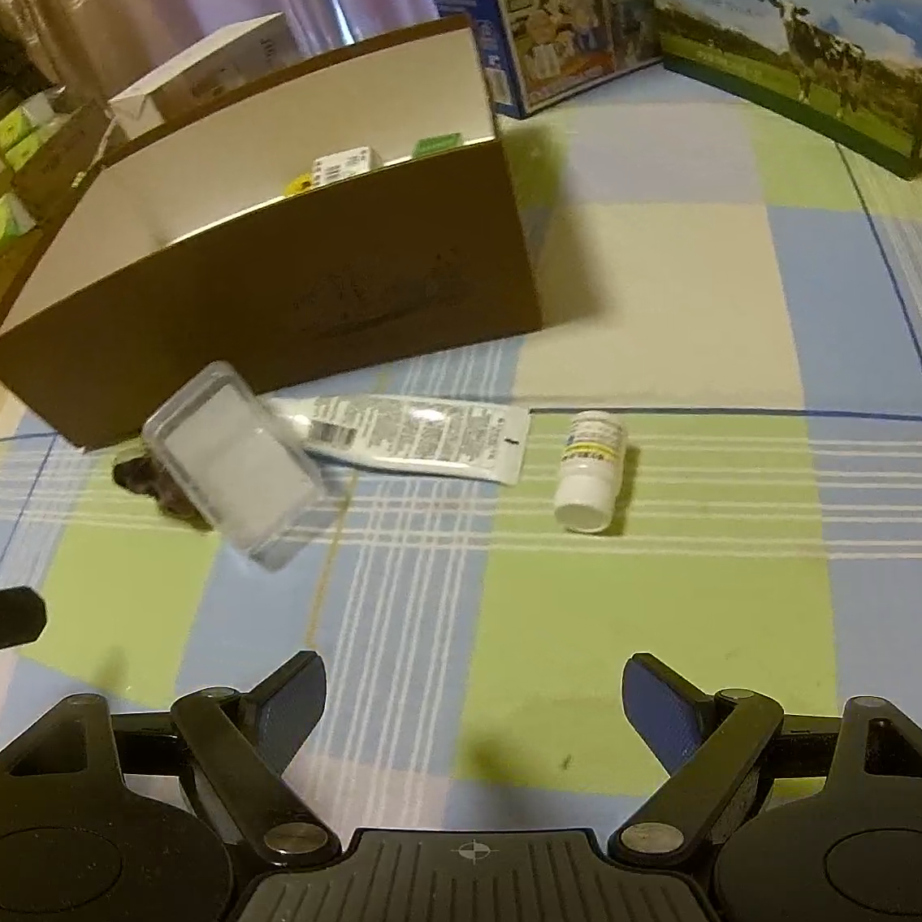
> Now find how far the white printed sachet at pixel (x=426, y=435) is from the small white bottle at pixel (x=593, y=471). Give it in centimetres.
Somewhere around 9.2 centimetres.
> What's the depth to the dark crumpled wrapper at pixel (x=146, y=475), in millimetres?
The camera is 281 millimetres from the dark crumpled wrapper at pixel (x=146, y=475).
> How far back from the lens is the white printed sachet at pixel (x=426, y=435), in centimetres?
Depth: 29.6 centimetres.
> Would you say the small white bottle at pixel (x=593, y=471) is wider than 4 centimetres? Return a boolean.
False
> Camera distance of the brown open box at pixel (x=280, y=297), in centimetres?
28.0 centimetres, roughly.
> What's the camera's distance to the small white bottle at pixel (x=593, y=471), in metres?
That's 0.243 metres.
